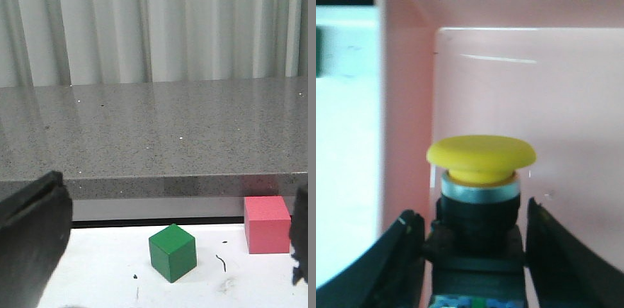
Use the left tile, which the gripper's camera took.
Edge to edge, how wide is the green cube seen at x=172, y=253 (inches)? ~3.0 inches
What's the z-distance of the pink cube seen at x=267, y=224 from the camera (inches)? ~19.7 inches
